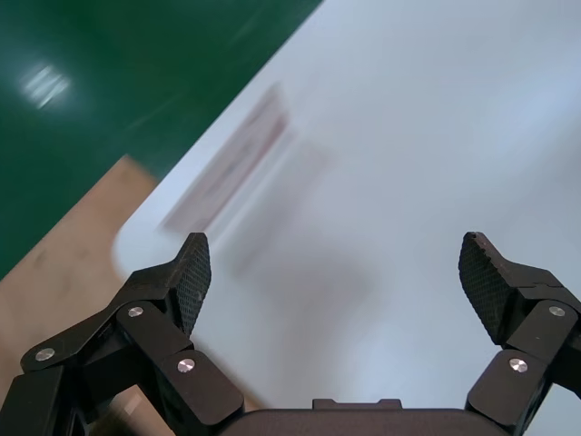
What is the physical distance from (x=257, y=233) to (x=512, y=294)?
15.16 inches

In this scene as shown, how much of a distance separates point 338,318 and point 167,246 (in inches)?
8.74

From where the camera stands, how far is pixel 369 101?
0.505 m

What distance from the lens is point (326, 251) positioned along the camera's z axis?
48.2 cm

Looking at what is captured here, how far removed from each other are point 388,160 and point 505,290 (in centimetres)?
39.2

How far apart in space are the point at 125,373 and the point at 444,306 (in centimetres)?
43.8

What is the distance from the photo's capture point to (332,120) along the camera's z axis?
0.503m

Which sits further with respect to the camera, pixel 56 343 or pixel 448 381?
pixel 448 381

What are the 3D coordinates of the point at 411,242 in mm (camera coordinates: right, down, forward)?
(150, 30, 482)

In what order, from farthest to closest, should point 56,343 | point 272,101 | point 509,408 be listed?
point 272,101
point 56,343
point 509,408

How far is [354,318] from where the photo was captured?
0.471 metres

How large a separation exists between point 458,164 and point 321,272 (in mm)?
220

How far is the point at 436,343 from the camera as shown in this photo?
0.466m

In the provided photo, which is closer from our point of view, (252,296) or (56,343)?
(56,343)

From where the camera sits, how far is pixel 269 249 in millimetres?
483

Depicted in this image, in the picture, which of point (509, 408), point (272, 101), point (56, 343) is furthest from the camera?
point (272, 101)

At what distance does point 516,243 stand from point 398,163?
177 millimetres

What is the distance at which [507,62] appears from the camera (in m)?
0.509

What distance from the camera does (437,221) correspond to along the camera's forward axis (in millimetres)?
485

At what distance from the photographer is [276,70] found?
20.14 inches

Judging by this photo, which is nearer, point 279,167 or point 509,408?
point 509,408

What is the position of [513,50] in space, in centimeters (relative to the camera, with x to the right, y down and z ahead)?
(29.5, -22.2, 51.1)

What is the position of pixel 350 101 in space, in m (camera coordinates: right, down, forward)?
(0.078, -0.150, 0.505)
